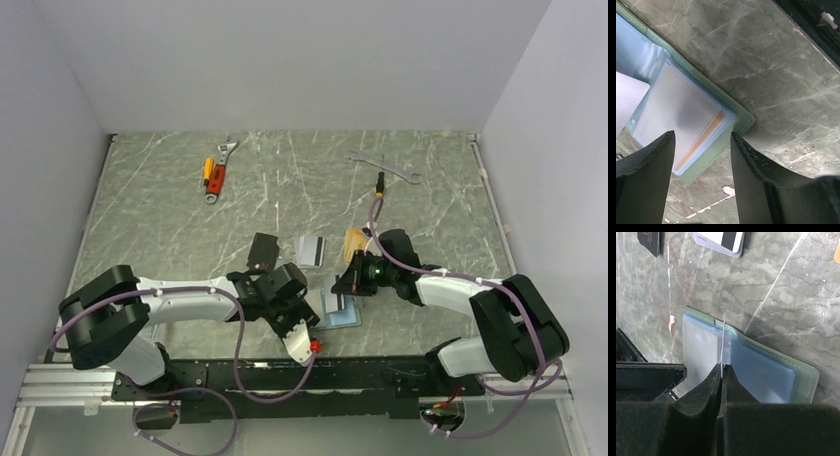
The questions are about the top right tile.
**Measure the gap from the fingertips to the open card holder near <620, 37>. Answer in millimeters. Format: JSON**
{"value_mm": 101}

